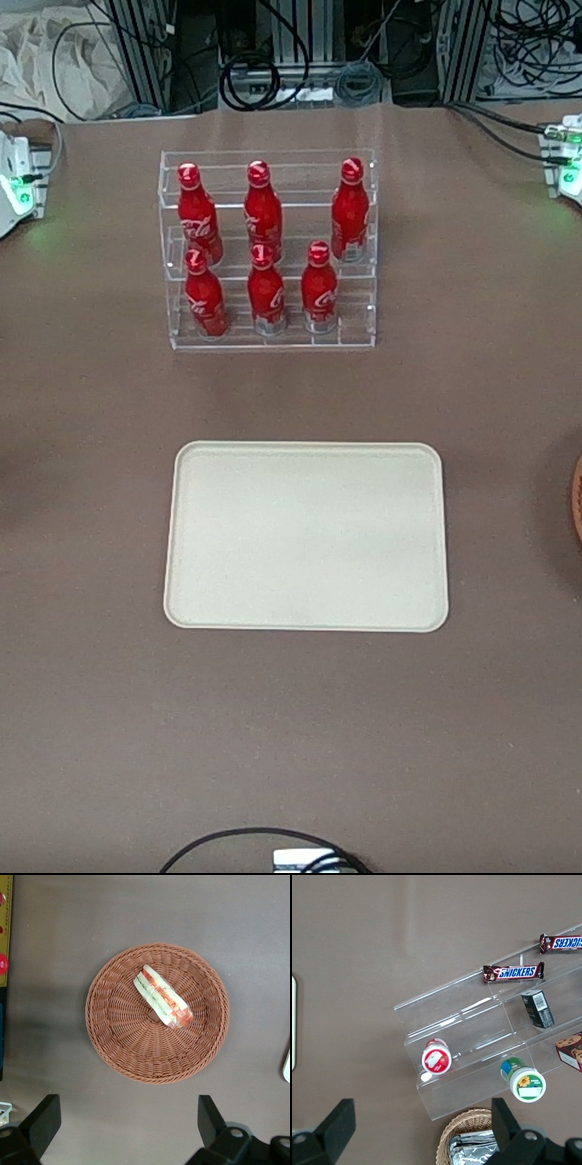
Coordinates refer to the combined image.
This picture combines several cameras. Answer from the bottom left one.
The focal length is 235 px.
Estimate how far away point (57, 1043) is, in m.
0.57
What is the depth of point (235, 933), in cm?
48.9
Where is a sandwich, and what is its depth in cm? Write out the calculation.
Position in the image: (162, 999)
Edge pixels: (152, 1007), (172, 988)
Apparent size = √((172 - 152)² + (1007 - 988)²) = 28 px
Physical size ≈ 5.1 cm
Depth = focal length · physical size / apparent size = 235 · 5.1 / 28 = 42.8 cm
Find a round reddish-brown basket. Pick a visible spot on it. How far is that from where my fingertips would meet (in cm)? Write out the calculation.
Where the fingertips would meet: pixel (131, 1098), depth ≈ 16.3 cm
Round reddish-brown basket: pixel (111, 1039), depth ≈ 54.1 cm
Forward = object depth - fingertip depth = 54.1 - 16.3 = 37.8 cm
Right of the fingertips ≈ -7.3 cm
Down from the fingertips ≈ -1.6 cm
Distance = √(forward² + right² + down²) = √(37.8² + (-7.3)² + (-1.6)²) = 38.5 cm
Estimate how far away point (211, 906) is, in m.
0.48
